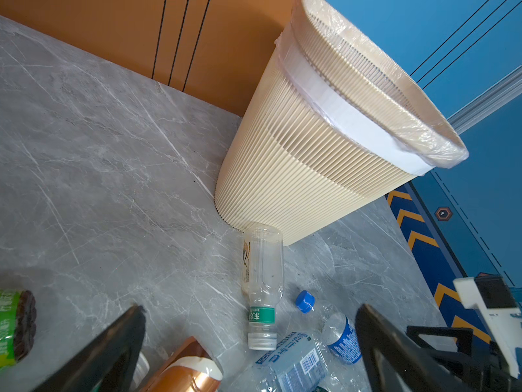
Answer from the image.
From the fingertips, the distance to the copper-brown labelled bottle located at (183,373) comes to 18 centimetres.
